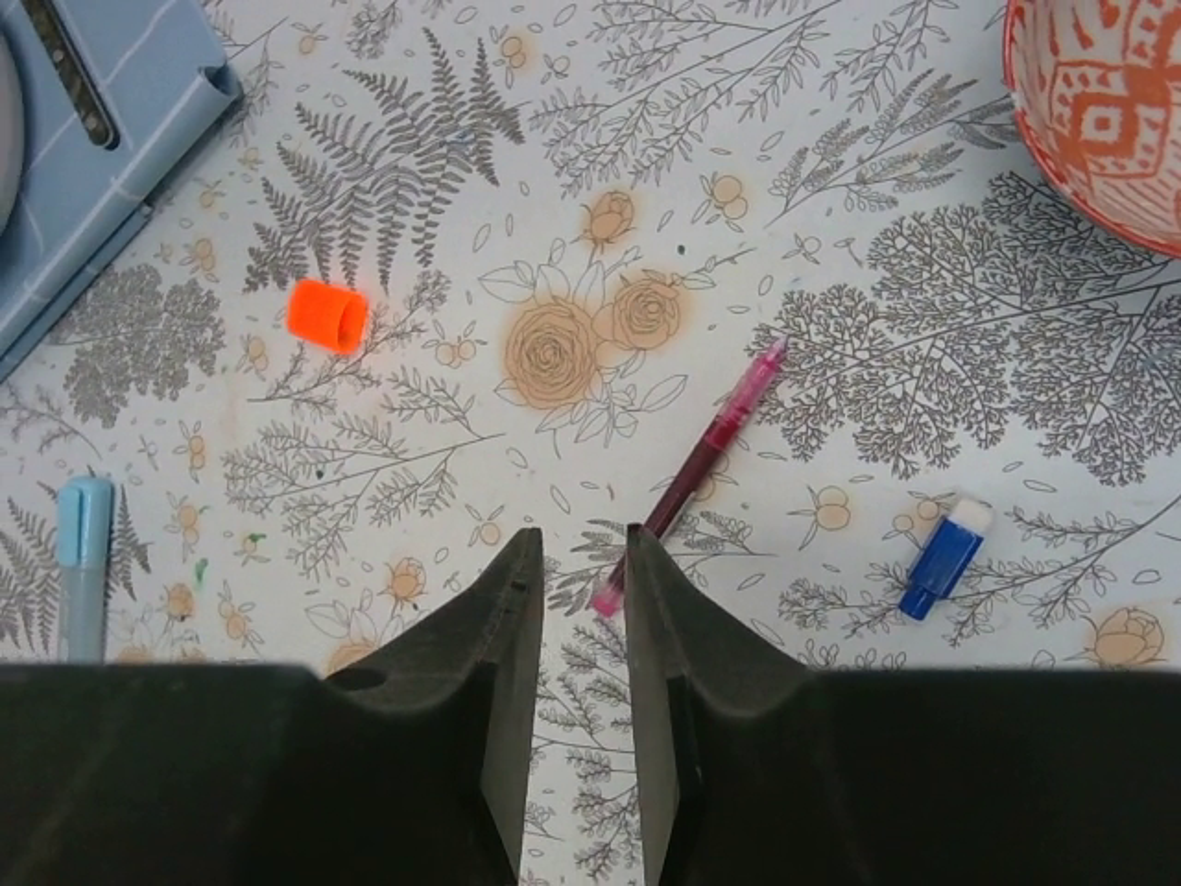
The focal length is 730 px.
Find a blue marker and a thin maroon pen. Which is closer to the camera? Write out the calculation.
Blue marker: pixel (956, 536), depth: about 22.5 cm
Thin maroon pen: pixel (740, 407), depth: about 25.0 cm
Compare the depths: 22.5 < 25.0
Answer: blue marker
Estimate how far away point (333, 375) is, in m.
0.324
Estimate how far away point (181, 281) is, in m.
0.357
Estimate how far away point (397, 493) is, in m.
0.313
